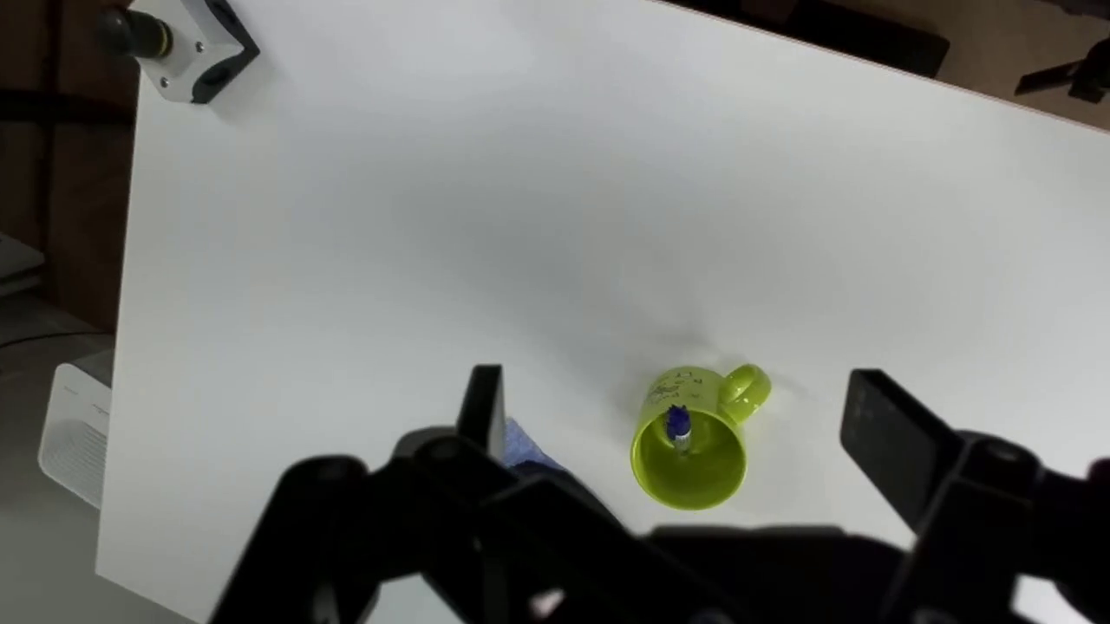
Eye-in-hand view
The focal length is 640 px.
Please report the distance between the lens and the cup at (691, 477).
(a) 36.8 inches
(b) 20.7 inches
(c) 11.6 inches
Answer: b
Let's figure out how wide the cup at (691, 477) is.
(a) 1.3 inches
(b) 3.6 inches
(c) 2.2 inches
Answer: b
